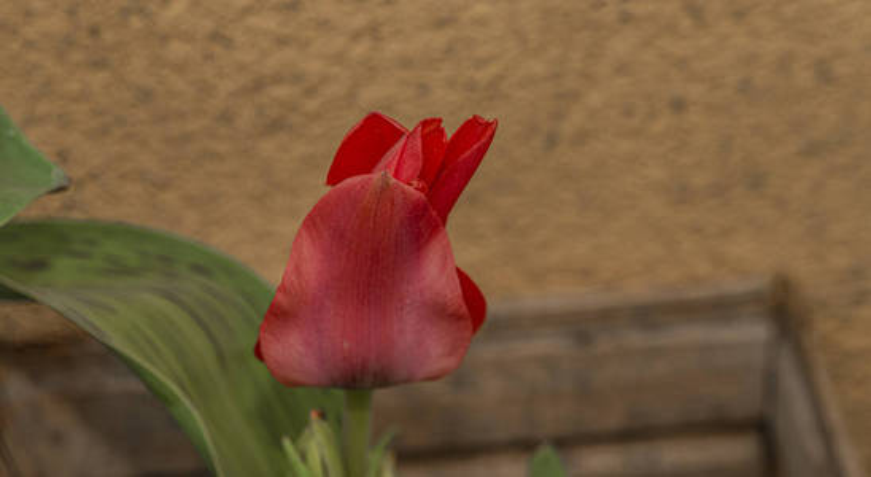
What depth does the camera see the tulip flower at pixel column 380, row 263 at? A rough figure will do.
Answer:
Estimated at 28 centimetres.
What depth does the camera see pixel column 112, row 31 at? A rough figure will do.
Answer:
Estimated at 41 centimetres.
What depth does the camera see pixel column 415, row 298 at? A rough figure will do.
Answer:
Estimated at 28 centimetres.
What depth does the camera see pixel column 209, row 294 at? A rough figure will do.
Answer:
Estimated at 35 centimetres.
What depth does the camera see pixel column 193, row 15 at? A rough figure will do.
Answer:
Estimated at 41 centimetres.
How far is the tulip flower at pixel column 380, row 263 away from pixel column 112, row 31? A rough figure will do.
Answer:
That's roughly 18 centimetres.
